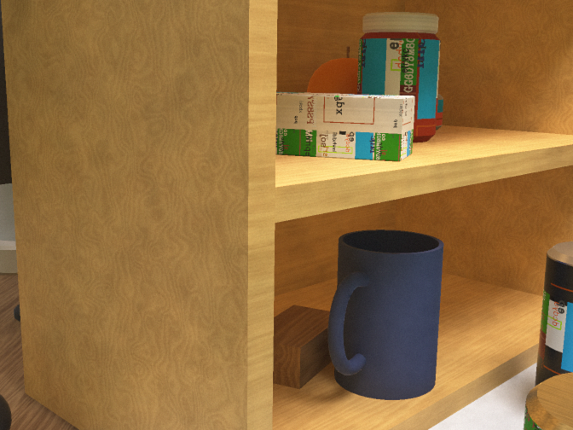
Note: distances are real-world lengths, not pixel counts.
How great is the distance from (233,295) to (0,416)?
0.635ft

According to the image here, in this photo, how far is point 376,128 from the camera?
1.462 feet

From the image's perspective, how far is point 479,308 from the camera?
2.221 ft

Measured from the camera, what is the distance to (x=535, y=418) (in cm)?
27.3

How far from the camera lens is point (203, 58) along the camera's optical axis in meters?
0.34

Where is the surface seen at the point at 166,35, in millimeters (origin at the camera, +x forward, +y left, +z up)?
(355, 59, 89)

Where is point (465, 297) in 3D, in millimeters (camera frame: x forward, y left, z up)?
(710, -179, -83)

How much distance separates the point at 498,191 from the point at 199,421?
1.527ft

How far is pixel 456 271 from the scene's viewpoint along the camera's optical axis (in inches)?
30.88

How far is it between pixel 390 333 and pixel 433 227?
34.3cm

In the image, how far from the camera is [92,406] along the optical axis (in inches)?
18.08

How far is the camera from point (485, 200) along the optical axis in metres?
0.75

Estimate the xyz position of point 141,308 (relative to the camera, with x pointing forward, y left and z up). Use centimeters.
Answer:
(40.3, 8.1, -5.3)

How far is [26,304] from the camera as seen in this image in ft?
1.67

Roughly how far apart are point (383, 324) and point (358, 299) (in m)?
0.02

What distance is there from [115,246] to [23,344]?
15.8cm

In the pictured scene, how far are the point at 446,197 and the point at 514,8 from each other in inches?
8.21

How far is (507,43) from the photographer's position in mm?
707
